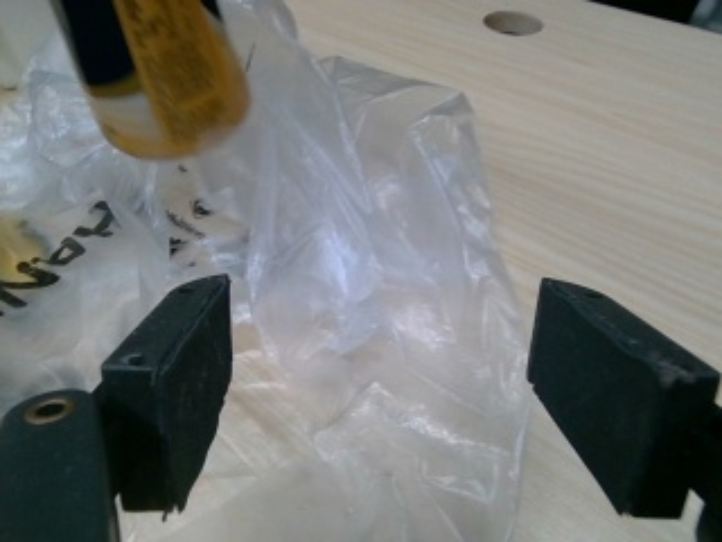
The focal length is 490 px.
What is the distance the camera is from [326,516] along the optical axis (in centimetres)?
15.8

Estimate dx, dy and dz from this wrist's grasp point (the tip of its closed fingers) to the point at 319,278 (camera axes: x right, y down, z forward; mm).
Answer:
(-19, -3, 79)

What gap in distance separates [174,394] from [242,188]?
15.3 cm

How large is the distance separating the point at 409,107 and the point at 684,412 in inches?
7.67

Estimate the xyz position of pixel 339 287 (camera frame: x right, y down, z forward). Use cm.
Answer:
(-0.9, 0.7, 19.1)

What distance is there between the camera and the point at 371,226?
0.20m

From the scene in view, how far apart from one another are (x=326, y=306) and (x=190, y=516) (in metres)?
0.09

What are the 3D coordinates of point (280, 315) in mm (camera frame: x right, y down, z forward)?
(-31, 17, 190)

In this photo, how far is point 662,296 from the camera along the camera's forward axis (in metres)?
0.23

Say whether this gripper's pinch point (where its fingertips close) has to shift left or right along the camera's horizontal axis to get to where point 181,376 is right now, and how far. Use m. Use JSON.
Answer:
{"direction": "left", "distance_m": 0.029}

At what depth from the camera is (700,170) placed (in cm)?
29.1

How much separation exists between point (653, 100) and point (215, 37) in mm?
313

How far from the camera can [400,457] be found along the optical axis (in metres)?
0.17

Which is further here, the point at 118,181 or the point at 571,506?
the point at 118,181

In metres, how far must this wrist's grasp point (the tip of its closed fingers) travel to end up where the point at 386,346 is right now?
0.08

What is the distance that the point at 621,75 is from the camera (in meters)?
0.36

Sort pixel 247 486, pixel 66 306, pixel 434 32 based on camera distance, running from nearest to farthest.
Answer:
pixel 247 486
pixel 66 306
pixel 434 32

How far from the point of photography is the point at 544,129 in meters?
0.32

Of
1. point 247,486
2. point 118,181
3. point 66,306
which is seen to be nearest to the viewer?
point 247,486

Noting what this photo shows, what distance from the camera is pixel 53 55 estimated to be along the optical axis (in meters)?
0.25

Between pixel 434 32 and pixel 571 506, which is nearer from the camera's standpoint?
pixel 571 506

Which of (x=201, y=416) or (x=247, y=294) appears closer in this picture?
(x=201, y=416)

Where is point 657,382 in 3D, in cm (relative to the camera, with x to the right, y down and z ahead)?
(4.0, 1.5, 6.8)

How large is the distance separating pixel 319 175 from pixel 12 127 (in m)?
0.17

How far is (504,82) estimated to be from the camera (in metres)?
0.36

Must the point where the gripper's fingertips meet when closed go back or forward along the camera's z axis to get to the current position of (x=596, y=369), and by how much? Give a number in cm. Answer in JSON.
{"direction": "back", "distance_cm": 3.2}
